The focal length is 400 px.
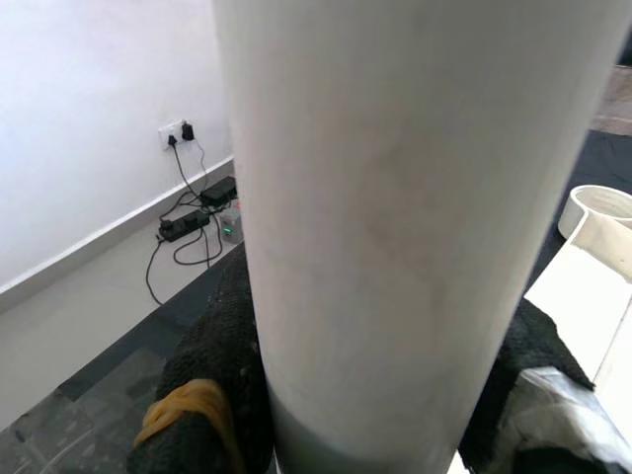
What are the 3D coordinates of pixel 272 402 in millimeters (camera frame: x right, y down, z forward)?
(-8, 28, 65)

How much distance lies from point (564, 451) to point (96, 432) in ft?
0.860

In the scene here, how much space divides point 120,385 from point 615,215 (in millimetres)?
468

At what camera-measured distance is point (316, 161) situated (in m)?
0.045

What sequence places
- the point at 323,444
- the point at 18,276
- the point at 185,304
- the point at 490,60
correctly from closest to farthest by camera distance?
the point at 490,60 → the point at 323,444 → the point at 185,304 → the point at 18,276

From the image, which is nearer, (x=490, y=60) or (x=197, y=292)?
(x=490, y=60)

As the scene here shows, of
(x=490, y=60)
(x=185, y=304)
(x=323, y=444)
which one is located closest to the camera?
(x=490, y=60)

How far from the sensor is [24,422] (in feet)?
0.846

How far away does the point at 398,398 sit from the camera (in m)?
0.057

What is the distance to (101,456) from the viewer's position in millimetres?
226

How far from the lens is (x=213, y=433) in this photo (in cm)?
5.6

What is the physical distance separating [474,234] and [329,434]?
0.036 metres

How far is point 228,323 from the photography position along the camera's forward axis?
6.7cm

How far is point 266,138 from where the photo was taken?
47 millimetres

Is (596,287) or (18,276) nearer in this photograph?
(596,287)

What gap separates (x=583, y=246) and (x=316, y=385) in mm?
402

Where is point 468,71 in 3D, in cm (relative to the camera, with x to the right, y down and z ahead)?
(1.5, -1.6, 3.9)

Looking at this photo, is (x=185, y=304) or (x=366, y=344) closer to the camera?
(x=366, y=344)

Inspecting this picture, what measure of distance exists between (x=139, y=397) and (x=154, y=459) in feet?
0.724

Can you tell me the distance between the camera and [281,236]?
5.3 centimetres

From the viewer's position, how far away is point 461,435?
0.066m

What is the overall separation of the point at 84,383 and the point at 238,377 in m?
0.266

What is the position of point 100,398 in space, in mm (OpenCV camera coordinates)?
(-140, 106, 254)
